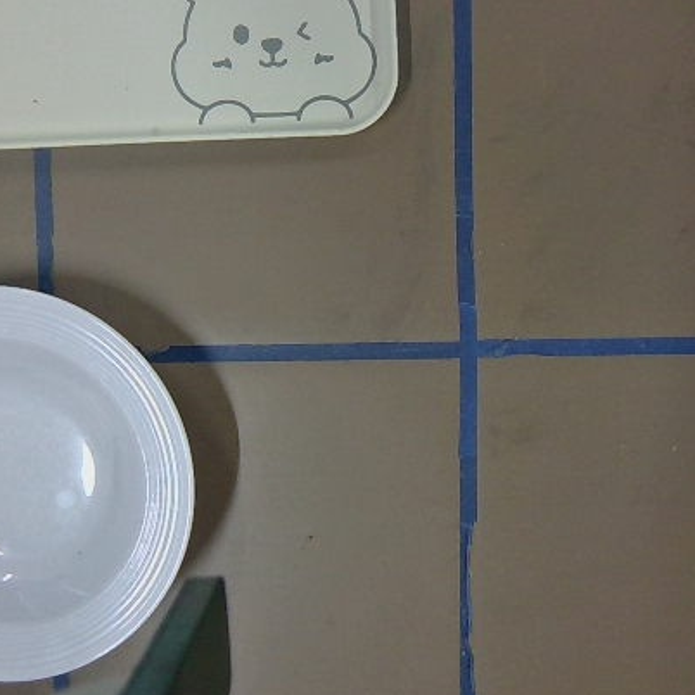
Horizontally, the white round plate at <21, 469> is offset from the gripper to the left.
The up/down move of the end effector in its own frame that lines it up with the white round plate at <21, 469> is 7.5 cm down.
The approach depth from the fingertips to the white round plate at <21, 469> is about 30.3 cm.
